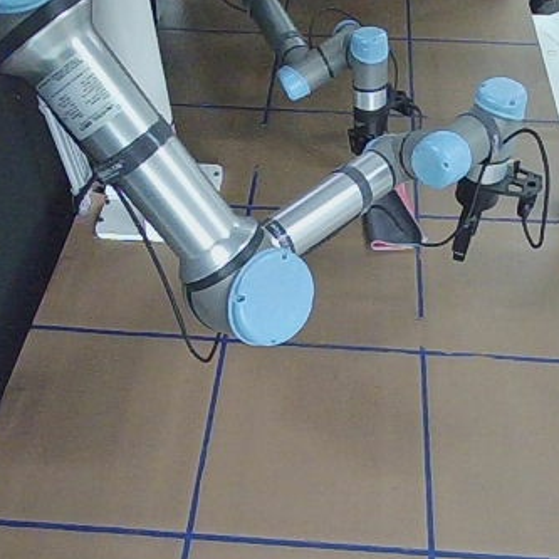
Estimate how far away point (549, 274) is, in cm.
136.2
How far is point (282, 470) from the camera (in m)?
1.087
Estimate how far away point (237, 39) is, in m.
1.934
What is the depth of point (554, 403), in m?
1.173
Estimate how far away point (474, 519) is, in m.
1.040
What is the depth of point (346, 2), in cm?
206.0
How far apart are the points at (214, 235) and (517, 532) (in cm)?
70.6
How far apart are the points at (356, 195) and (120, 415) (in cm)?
59.0
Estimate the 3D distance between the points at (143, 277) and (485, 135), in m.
0.777
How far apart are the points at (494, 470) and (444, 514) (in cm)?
12.8
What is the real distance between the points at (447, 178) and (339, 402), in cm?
46.1
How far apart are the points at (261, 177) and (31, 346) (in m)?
0.689
